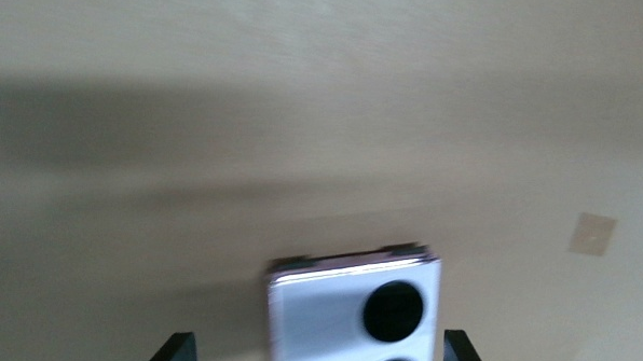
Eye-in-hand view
Seen from the wrist camera, the lavender-white flip phone at (x=356, y=344) is offset from the fingertips by 14 mm to the right.
Moving straight along its axis, the tool tip reaches the level of the lavender-white flip phone at (x=356, y=344) after 24 mm.
Viewed through the wrist-mounted camera, the lavender-white flip phone at (x=356, y=344) is displaced vertically from the gripper's boresight by 14 mm down.
